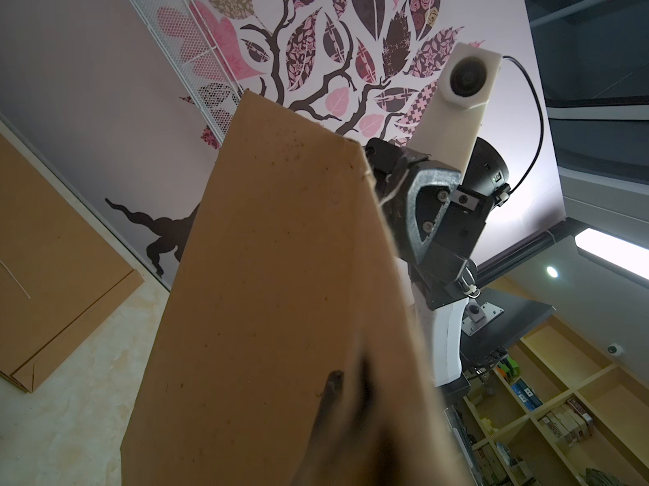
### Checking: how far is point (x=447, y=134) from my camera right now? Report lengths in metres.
Around 0.185 metres.

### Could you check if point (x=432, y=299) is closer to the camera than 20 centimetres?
No.

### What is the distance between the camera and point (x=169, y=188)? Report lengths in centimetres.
Around 59.0 centimetres.

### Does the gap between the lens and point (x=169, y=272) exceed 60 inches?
No.

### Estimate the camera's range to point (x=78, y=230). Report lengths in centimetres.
Around 48.5 centimetres.

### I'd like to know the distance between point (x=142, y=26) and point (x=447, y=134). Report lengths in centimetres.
Around 56.8 centimetres.

